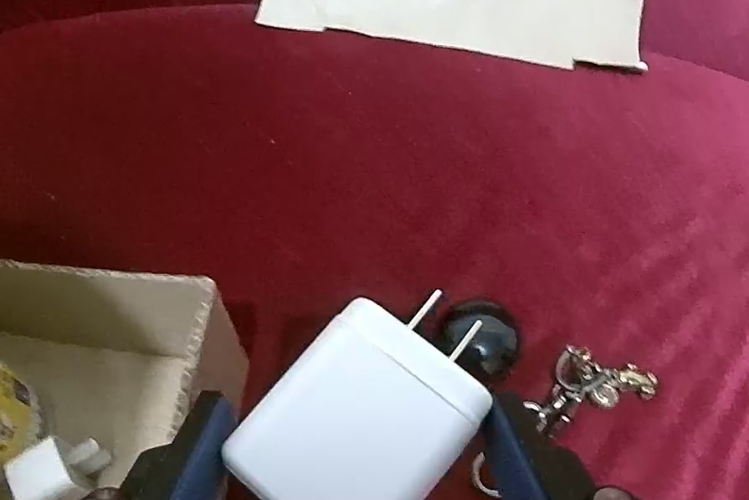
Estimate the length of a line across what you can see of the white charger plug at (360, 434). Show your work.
Actual size ≈ 4.0 cm
Edges: (288, 370), (428, 493)
Apparent size = sqrt((428 - 288)^2 + (493 - 370)^2) = 186 px
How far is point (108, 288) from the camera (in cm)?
18.0
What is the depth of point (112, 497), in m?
0.072
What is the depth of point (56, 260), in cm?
25.7
